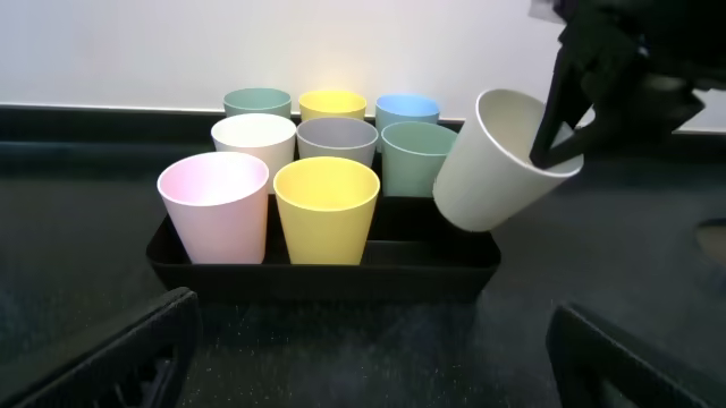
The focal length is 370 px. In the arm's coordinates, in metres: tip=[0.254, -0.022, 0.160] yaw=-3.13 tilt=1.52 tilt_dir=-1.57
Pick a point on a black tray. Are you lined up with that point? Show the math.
Black tray: pixel (323, 275)
Going straight down, the gripper lands: below the picture
Offset right in the picture: about -0.024 m
Offset up in the picture: about 0.136 m
Picture right, in the arm's axes = (cos(yaw), sin(yaw)) = (cos(-3.13), sin(-3.13)) = (-1.000, -0.012)
Picture up, in the arm's axes = (-sin(yaw), cos(yaw)) = (0.012, -1.000)
Move = offset right * picture right + offset up * picture up = -0.024 * (-1.000, -0.012) + 0.136 * (0.012, -1.000) = (0.026, -0.136) m
Goal = tip + move = (0.254, -0.022) + (0.026, -0.136) = (0.280, -0.158) m
Distance to move = sqrt(0.026^2 + (-0.136)^2) = 0.138 m
Lined up (within 0.02 m)? 0.138 >= 0.02, so no
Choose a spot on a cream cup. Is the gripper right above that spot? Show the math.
Cream cup: pixel (499, 159)
Going straight down, the gripper lands: below the picture
Offset right in the picture: about 0.075 m
Offset up in the picture: about 0.136 m
Picture right, in the arm's axes = (cos(yaw), sin(yaw)) = (cos(-3.13), sin(-3.13)) = (-1.000, -0.012)
Picture up, in the arm's axes = (-sin(yaw), cos(yaw)) = (0.012, -1.000)
Move = offset right * picture right + offset up * picture up = 0.075 * (-1.000, -0.012) + 0.136 * (0.012, -1.000) = (-0.073, -0.137) m
Goal = tip + move = (0.254, -0.022) + (-0.073, -0.137) = (0.181, -0.159) m
Distance to move = sqrt((-0.073)^2 + (-0.137)^2) = 0.155 m
Lined up (within 0.02 m)? 0.155 >= 0.02, so no
